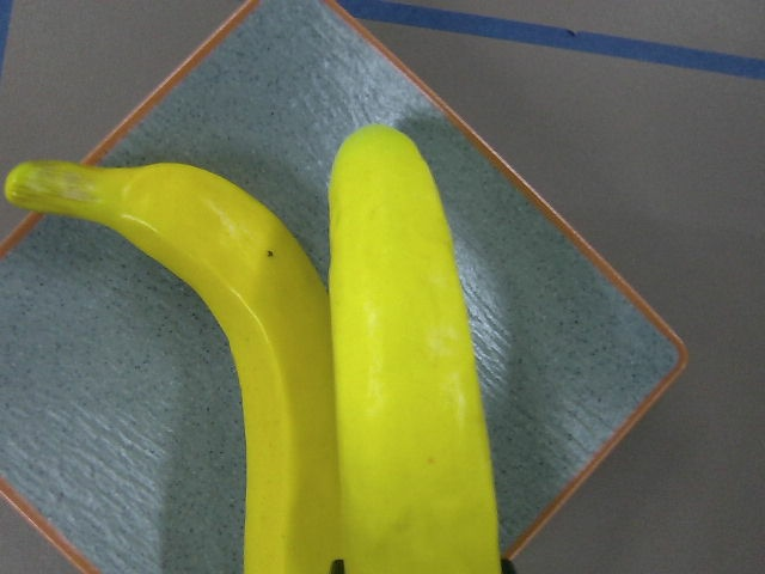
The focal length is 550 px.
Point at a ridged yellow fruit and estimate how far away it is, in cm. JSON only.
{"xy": [418, 505], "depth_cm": 11.8}
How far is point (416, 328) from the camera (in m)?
0.132
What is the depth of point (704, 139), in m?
0.275
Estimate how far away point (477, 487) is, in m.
0.122
